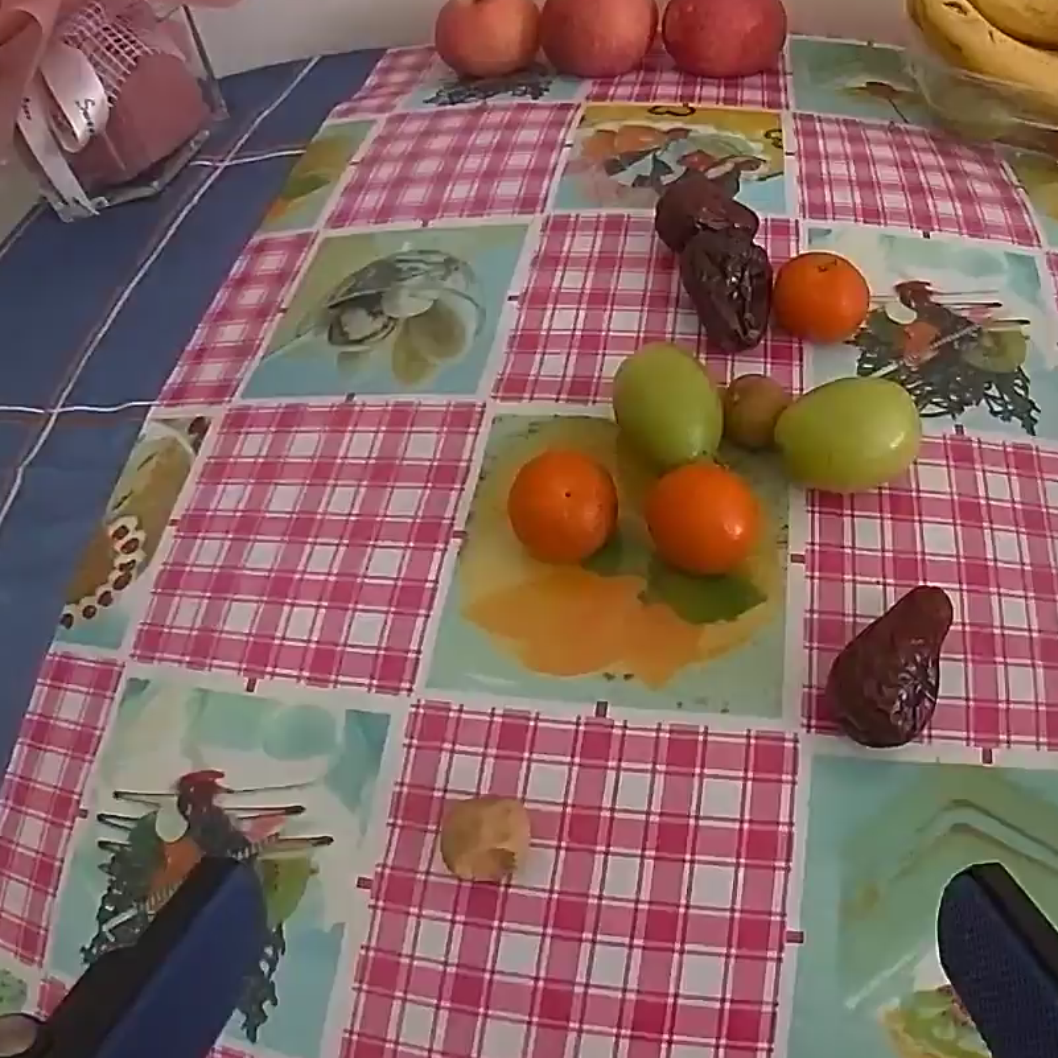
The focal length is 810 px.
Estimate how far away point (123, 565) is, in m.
0.30
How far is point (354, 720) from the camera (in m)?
0.26
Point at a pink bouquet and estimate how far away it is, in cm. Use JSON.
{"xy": [64, 61], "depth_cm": 30.4}
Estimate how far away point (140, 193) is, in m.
0.44
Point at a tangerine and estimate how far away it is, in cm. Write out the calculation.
Pixel: (563, 497)
Edge pixels: (562, 449), (562, 563)
Size in pixels = 563 - 449 = 114 px
Real size ≈ 3.7 cm
Distance = focal length * real size / size in pixels = 810 * 3.7 / 114 = 26.3 cm
